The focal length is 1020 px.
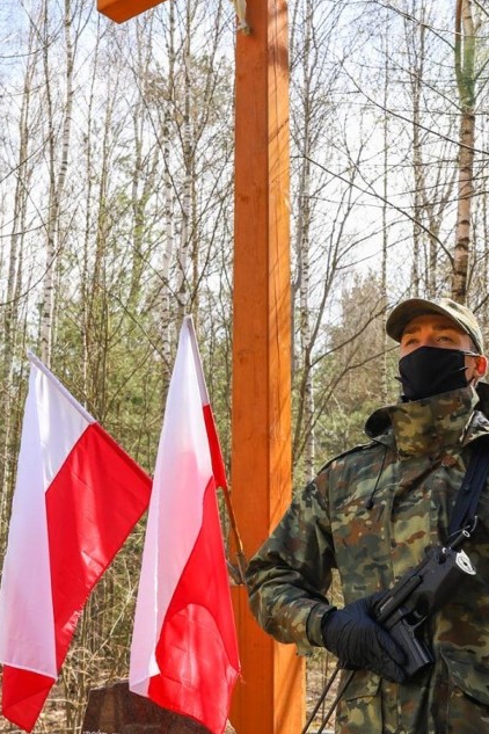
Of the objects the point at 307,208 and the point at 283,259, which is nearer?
the point at 283,259

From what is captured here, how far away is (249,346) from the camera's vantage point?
4509 mm

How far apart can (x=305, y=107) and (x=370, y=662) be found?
33.2 ft

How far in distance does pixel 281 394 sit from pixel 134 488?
2.49 ft

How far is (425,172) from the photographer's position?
13365 mm

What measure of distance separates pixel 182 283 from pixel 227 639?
540 centimetres

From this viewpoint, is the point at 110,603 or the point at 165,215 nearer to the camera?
the point at 110,603

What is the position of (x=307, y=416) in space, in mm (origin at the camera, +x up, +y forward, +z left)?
(-539, 11045, -680)

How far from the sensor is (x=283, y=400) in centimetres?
454

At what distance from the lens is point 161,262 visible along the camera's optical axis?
13355 mm

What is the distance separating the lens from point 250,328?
4.52 m

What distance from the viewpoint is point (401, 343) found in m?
2.85

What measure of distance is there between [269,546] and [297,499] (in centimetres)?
16

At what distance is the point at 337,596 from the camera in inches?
479

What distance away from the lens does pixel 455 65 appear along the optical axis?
6.72m

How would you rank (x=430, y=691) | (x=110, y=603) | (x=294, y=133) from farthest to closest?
(x=294, y=133)
(x=110, y=603)
(x=430, y=691)

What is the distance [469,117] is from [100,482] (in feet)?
12.0

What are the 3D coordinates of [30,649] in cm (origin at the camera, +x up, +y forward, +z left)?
(-110, 396, 83)

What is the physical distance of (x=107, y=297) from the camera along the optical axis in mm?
9626

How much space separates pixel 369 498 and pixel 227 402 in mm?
12071

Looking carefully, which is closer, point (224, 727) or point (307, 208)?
point (224, 727)

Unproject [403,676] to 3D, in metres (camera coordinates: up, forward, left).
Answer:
(-0.72, 2.36, -0.37)

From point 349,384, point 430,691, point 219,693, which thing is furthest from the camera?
point 349,384
